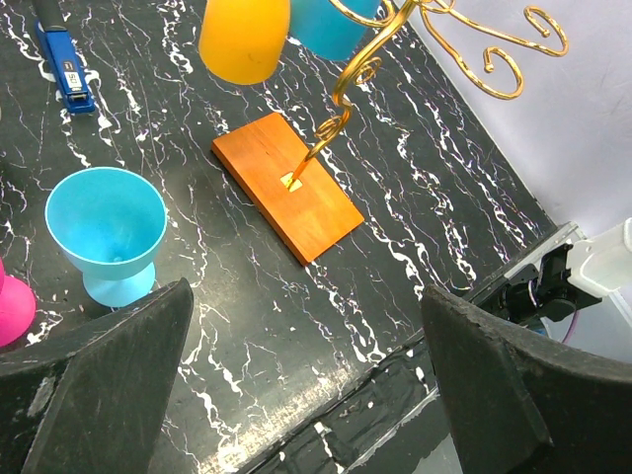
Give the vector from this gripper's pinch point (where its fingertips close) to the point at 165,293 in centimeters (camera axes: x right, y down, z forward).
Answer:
(-4.5, -0.1, -2.2)

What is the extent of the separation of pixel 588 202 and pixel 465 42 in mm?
412

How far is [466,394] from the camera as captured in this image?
104mm

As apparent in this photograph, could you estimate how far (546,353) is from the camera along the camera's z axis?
0.264 ft

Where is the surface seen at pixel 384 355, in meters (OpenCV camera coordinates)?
(0.102, 0.156, 0.521)

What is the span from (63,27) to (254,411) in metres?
0.513

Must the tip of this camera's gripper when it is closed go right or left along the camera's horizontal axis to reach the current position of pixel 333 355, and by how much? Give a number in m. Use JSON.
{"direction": "right", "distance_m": 0.033}

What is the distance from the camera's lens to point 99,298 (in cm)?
41.5

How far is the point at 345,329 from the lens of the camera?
0.514 meters

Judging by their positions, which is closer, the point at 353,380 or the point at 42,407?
the point at 42,407

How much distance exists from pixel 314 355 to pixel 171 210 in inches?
10.06

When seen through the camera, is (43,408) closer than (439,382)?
Yes

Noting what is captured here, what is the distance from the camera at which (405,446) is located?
48.4cm

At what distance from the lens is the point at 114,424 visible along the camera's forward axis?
92 millimetres

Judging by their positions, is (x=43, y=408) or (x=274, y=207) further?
(x=274, y=207)

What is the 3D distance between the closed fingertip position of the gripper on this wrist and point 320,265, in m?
0.387

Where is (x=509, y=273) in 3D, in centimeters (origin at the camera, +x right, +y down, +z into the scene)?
(34.9, 5.8, 67.1)

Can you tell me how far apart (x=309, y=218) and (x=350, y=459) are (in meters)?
0.303

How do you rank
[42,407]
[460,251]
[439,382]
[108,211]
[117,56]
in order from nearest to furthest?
[42,407] → [439,382] → [108,211] → [117,56] → [460,251]

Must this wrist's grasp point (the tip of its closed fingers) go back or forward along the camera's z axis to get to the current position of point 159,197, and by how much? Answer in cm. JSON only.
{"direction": "forward", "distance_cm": 16.5}

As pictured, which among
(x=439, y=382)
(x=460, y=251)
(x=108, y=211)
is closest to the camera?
(x=439, y=382)

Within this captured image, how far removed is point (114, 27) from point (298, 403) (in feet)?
1.898

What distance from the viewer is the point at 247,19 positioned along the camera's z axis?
33.3 centimetres

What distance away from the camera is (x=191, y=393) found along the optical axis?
41.7 cm

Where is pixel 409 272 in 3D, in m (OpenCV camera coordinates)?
(0.153, 0.050, 0.589)

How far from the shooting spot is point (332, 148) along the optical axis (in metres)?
0.623

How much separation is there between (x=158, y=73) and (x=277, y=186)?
242 millimetres
